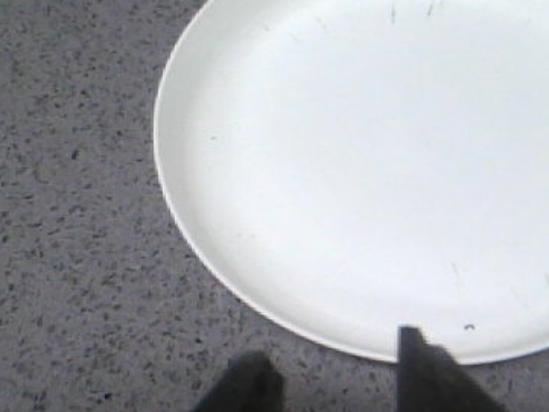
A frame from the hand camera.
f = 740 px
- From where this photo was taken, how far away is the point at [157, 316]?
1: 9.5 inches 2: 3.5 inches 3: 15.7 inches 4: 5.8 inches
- 1
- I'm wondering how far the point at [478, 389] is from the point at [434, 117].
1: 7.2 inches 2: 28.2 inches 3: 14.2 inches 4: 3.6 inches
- 1
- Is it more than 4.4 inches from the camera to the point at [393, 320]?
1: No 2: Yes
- 2
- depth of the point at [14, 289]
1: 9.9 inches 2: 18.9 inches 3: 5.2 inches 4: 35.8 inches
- 1
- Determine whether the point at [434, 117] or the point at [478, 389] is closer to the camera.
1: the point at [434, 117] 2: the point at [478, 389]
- 2
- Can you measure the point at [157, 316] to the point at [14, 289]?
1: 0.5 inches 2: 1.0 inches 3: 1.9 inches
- 3
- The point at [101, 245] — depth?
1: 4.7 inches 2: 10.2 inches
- 2
